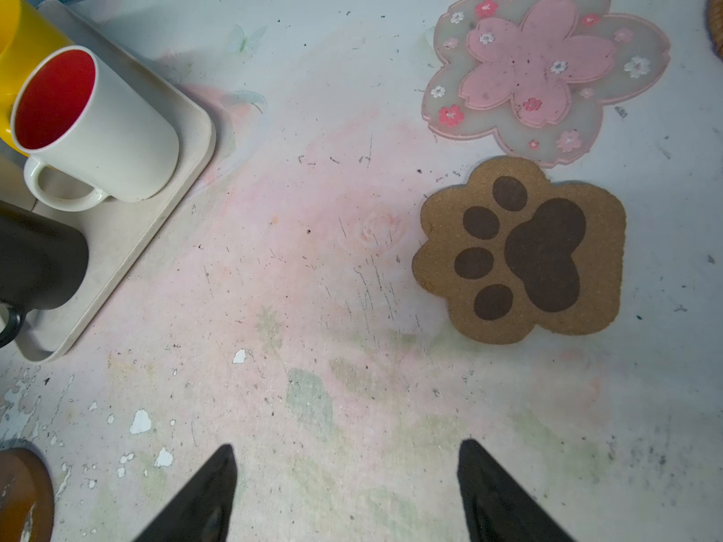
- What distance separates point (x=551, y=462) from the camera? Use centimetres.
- 18.0 centimetres.
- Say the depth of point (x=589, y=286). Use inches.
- 7.7 inches.
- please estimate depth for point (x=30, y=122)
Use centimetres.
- 22.0 centimetres.
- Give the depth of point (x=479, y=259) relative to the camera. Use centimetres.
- 21.4 centimetres.
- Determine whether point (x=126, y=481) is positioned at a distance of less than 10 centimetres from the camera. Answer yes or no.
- No.
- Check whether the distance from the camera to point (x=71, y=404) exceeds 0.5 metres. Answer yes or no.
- No.
